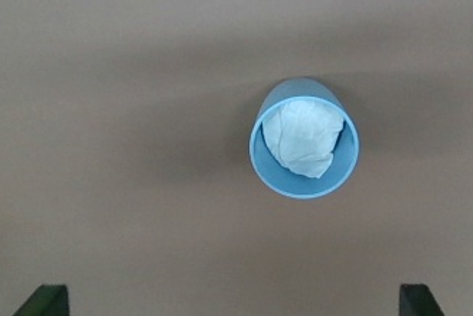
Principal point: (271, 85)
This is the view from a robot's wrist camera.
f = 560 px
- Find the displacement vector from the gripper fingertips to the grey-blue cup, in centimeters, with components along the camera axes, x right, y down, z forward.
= (3.1, 1.5, 26.4)
